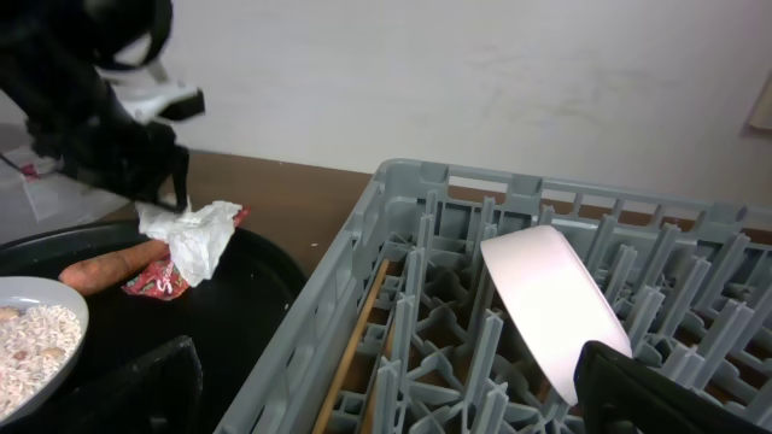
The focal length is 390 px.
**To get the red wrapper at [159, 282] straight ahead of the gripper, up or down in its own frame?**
down

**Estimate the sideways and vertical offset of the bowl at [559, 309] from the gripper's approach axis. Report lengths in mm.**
101 mm to the right and 71 mm down

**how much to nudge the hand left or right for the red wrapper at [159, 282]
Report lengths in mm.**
209 mm to the left

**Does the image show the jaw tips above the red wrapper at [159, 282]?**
no

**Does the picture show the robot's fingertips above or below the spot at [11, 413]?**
above

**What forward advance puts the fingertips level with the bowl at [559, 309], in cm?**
11.1 cm

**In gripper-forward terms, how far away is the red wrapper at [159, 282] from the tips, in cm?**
23.0 cm

